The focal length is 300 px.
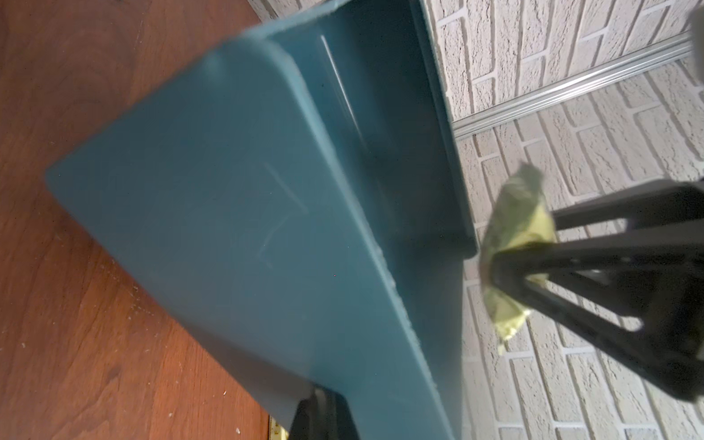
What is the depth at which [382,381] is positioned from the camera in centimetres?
8.2

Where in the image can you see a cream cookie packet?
(513, 213)

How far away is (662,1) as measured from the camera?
61.3 cm

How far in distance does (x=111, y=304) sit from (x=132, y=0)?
26.4 centimetres

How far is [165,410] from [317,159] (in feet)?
0.81

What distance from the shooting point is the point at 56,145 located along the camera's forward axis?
0.18 metres

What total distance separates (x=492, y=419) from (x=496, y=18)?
70.6cm

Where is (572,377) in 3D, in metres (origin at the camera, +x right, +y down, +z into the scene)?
(0.394, 0.267, 0.567)

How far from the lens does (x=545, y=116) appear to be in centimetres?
75.0

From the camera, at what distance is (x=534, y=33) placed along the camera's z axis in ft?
2.07

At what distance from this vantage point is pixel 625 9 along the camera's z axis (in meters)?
0.61

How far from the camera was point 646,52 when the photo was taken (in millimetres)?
690

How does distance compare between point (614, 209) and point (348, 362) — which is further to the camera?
point (614, 209)

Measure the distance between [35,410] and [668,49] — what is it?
1050 mm

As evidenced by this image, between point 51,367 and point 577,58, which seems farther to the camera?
point 577,58

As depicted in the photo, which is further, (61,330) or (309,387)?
(61,330)

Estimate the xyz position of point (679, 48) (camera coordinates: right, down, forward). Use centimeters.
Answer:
(64.4, -31.7, 67.7)

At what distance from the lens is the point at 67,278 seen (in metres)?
0.17
